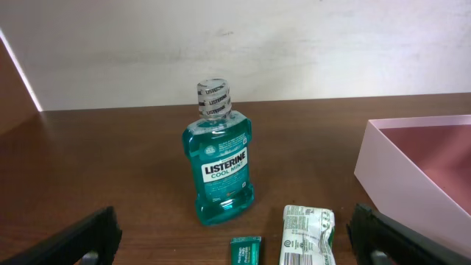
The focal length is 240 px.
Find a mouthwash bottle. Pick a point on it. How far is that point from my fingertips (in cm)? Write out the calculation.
Where the fingertips would meet: pixel (233, 217), depth ~ 9.5 cm
Mouthwash bottle: pixel (216, 137), depth ~ 23.8 cm
Forward = object depth - fingertip depth = 23.8 - 9.5 = 14.3 cm
Right of the fingertips ~ -1.8 cm
Down from the fingertips ~ -2.9 cm
Distance = sqrt(forward**2 + right**2 + down**2) = sqrt(14.3**2 + (-1.8)**2 + (-2.9)**2) = 14.7 cm
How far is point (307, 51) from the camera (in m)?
0.559
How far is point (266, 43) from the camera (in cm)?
55.0
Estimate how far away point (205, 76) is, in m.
0.592
